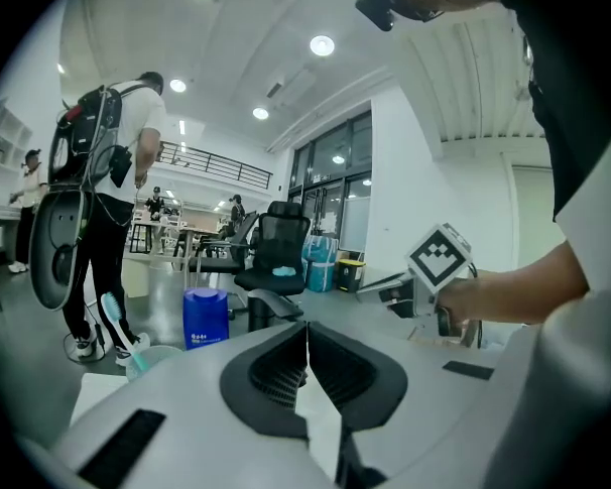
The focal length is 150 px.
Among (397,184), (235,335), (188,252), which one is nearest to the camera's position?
(235,335)

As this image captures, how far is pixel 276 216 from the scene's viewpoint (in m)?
1.473

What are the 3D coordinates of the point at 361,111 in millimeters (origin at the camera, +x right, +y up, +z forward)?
(1422, 3421, 3059)

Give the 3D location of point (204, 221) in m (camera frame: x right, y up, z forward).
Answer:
(-4.664, 1.094, 6.243)

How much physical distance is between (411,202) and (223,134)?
19.666 feet

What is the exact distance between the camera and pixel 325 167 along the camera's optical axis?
407.1 centimetres

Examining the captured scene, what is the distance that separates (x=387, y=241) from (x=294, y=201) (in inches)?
138.47

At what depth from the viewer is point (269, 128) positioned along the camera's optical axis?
463.9 cm

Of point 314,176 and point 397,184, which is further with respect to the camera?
point 314,176

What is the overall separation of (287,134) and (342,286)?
5.093m

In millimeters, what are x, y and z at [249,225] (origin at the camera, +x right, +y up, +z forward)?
(-518, 179, 1358)

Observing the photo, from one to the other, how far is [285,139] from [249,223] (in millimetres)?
4932

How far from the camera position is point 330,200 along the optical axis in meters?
3.808

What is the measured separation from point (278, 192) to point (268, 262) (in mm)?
4400

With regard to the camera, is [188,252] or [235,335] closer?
[235,335]

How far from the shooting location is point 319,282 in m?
2.318

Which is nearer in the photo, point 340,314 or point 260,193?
point 340,314

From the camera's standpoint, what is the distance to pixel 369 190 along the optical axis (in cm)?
300.6

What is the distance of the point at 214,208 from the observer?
6.344 metres

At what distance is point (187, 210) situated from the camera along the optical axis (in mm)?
5686

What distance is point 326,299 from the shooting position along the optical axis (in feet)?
6.601

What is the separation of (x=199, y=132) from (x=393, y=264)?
6.625m

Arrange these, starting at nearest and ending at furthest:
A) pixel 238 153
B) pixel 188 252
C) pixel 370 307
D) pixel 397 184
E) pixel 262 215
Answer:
pixel 188 252 → pixel 262 215 → pixel 370 307 → pixel 397 184 → pixel 238 153
